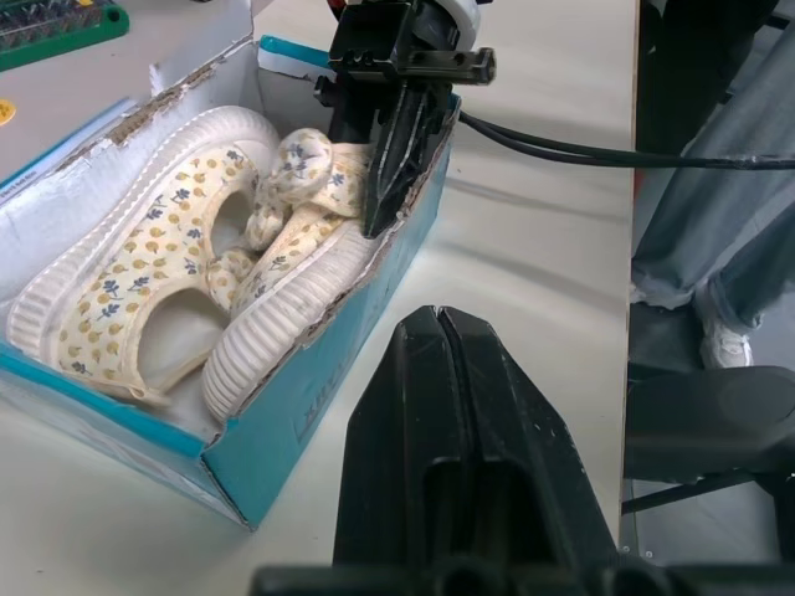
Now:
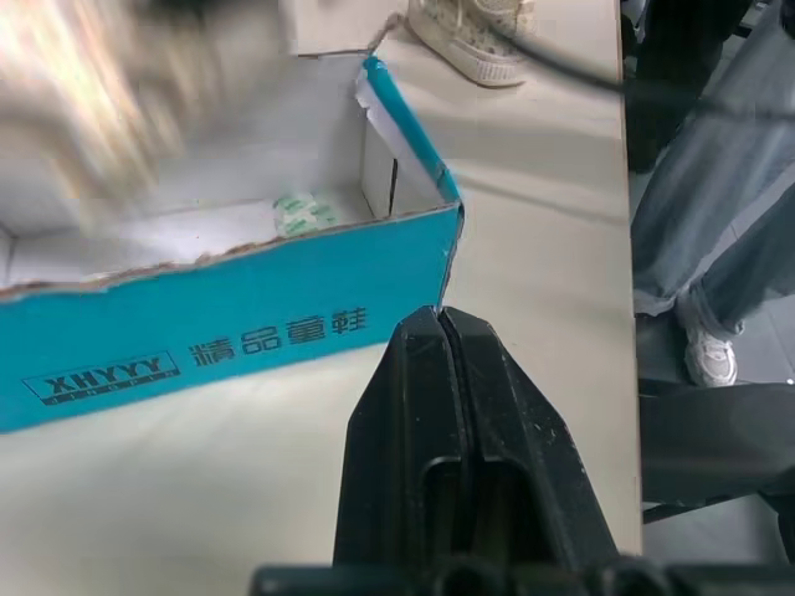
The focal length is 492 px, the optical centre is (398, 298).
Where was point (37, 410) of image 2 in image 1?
hidden
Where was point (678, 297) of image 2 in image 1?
[696, 290]
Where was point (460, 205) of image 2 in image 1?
moved
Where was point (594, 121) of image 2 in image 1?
[605, 108]
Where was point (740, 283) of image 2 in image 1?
[760, 278]
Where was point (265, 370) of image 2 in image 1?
hidden
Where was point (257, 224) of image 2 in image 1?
hidden
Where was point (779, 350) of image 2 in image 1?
out of view
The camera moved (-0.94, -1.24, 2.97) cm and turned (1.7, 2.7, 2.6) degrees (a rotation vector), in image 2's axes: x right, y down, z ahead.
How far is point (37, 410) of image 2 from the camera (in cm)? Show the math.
Match in image 1: hidden, so can't triangulate
Estimated depth ≈ 20.1 cm
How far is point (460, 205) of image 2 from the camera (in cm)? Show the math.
Match in image 1: it moved, so can't triangulate
Estimated depth ≈ 18.8 cm
